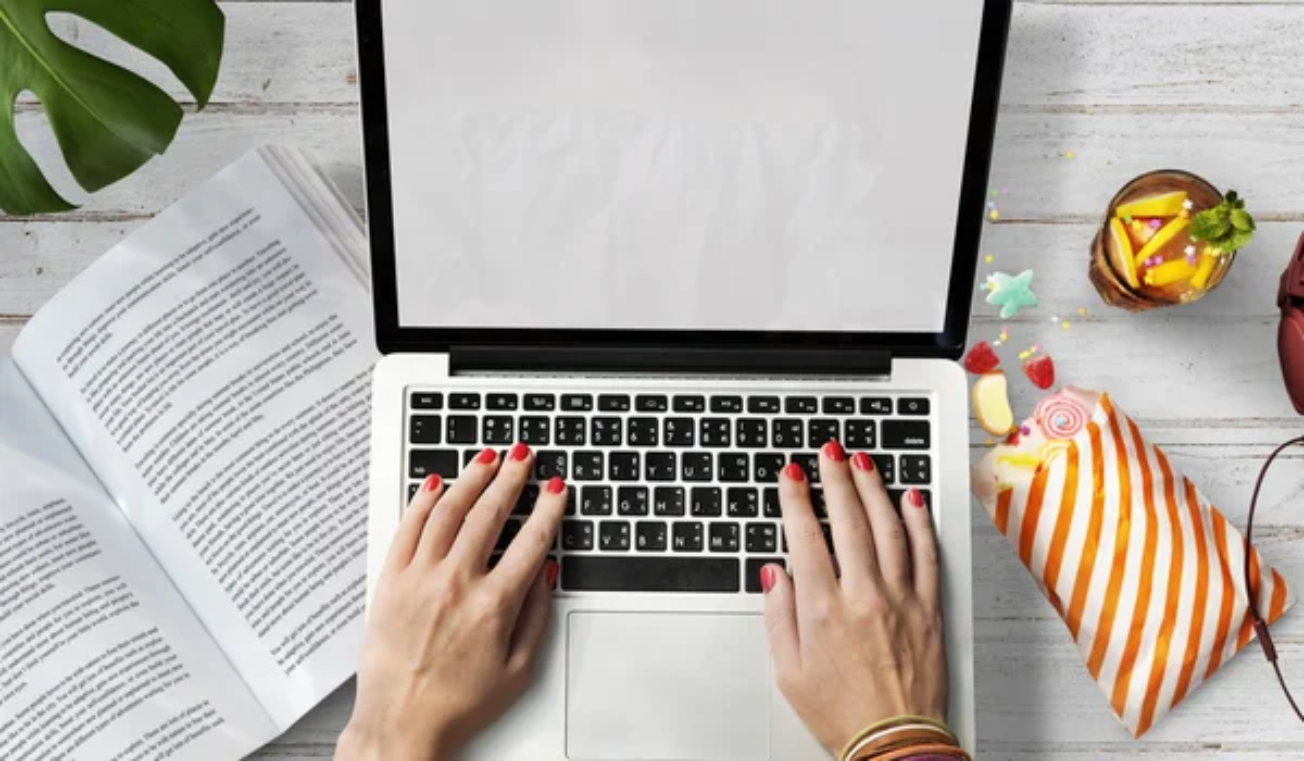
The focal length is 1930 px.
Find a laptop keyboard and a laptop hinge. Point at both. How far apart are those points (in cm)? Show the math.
Laptop keyboard: at (668, 472), depth ≈ 99.1 cm
Laptop hinge: at (668, 359), depth ≈ 100.4 cm
Difference across the image ≈ 5.8 cm
Depth difference = 100.4 − 99.1 = 1.3 cm
Straight-line distance = √(difference across the image² + depth difference²) = √(5.8² + 1.3²) = 5.9 cm
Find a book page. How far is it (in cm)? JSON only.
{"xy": [231, 418], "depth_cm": 105.7}
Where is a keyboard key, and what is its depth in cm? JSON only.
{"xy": [648, 575], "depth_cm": 98.5}
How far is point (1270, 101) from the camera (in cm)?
108.6
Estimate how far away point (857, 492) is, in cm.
99.6
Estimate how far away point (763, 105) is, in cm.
97.4
